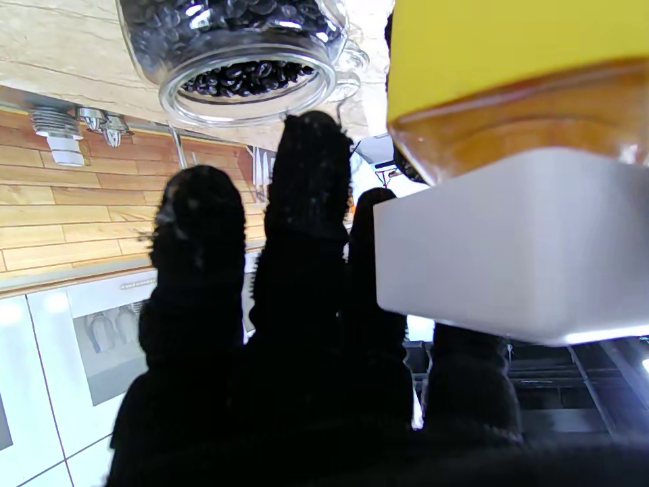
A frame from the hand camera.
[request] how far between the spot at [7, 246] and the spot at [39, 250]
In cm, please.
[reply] 3.5
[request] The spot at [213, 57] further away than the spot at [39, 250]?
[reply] no
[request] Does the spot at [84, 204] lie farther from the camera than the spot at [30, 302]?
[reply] yes
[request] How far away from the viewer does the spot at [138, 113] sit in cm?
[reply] 54.3
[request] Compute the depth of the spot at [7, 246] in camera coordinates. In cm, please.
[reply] 47.9
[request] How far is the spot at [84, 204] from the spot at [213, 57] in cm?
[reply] 51.1
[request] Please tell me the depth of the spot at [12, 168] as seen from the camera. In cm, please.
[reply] 50.6
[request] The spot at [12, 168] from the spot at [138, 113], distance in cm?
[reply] 17.6
